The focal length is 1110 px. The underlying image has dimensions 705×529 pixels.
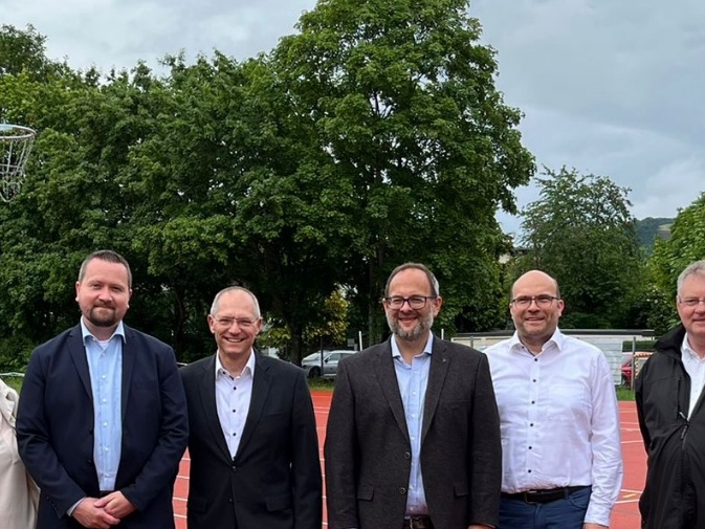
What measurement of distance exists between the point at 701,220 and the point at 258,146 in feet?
50.8

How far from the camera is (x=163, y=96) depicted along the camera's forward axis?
35.7 meters

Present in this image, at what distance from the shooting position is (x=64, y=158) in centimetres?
3638

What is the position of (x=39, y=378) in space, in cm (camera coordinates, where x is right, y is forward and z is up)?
(-127, 440, -46)

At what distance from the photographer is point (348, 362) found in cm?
463

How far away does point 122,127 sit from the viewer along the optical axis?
35.6 metres

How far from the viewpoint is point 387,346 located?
468 centimetres

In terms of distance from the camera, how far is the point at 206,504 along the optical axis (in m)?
4.48

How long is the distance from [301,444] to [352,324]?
3359cm

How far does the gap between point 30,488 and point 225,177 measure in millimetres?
29231

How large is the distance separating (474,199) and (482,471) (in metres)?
28.0

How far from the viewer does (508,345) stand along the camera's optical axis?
4926mm

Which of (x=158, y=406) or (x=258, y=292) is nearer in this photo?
(x=158, y=406)

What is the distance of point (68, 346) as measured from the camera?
449cm

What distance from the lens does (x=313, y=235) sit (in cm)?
3122

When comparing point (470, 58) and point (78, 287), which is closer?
point (78, 287)

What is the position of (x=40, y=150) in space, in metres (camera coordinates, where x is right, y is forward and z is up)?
(-10.75, 37.55, 3.95)

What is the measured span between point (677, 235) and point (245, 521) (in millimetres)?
45105

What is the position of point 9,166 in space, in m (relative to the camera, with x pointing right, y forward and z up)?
(-4.15, 13.17, 1.20)

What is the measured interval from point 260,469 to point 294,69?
29.2 meters

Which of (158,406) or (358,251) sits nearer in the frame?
(158,406)
